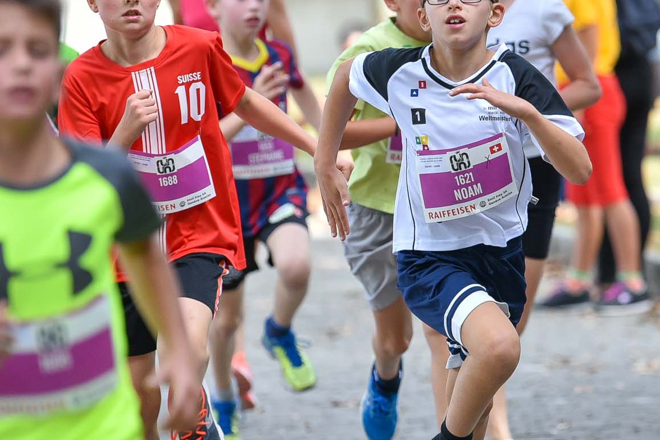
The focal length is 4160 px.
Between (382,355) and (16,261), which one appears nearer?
(16,261)

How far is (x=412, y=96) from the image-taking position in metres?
11.5

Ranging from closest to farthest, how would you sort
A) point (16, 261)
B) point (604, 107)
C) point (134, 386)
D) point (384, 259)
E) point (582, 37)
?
point (16, 261), point (134, 386), point (384, 259), point (582, 37), point (604, 107)

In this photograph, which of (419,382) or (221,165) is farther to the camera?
(419,382)

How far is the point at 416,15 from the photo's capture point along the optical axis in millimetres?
12985

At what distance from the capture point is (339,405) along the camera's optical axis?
17.6 meters

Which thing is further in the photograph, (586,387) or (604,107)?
(604,107)

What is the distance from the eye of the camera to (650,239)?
82.5 feet

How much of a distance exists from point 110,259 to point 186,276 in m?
4.27

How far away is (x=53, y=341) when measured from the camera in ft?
24.9

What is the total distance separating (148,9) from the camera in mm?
11600

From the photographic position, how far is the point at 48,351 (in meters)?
7.57

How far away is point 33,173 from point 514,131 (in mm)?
4029

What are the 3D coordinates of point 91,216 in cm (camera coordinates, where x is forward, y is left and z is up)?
(765, 44, 1)

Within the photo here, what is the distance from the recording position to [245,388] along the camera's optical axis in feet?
52.8

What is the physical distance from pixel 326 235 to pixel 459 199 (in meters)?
19.1

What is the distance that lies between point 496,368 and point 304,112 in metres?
5.56

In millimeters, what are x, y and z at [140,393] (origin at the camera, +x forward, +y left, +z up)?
(11422, 519, -476)

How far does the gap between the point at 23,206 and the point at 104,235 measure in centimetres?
20

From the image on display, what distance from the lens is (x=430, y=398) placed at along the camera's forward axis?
1761 centimetres

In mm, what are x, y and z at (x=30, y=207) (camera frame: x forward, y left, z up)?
(7581, 544, 22)

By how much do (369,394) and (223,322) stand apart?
137 cm

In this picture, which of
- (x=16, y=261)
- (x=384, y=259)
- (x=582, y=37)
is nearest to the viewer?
(x=16, y=261)
